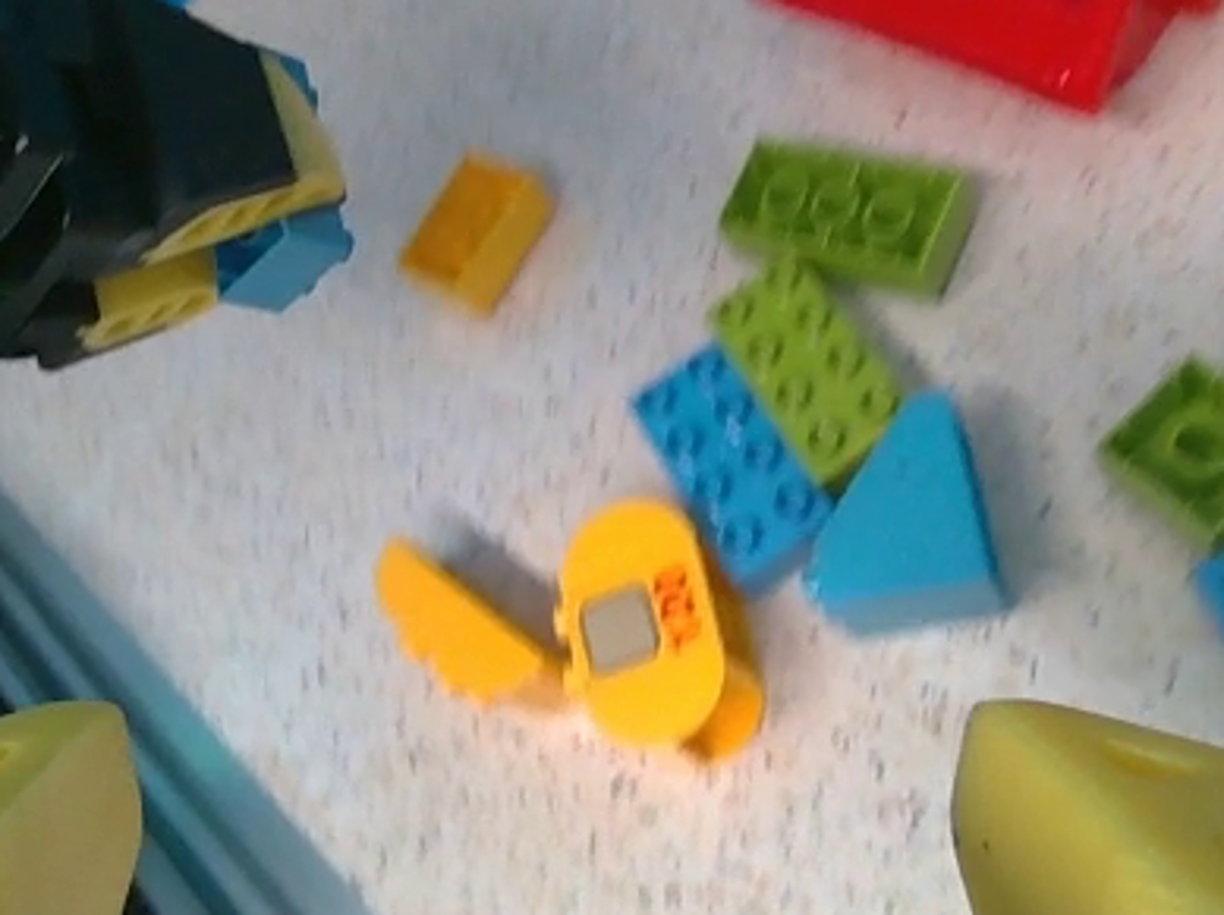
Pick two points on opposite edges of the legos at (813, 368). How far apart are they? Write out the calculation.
True span ≈ 3.2 cm
Edge pixels: (762, 404), (863, 334)
Span in pixels = √((863 - 762)² + (404 - 334)²) = 123 px
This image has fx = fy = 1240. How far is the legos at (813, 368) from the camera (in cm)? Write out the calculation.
Depth = focal length × true span / span in pixels = 1240 × 3.2 / 123 = 32.3 cm
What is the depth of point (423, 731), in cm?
35.2
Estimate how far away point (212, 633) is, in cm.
40.5
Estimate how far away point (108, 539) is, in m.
0.448
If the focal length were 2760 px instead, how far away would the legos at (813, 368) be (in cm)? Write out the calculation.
Depth = focal length × true span / span in pixels = 2760 × 3.2 / 123 = 71.8 cm
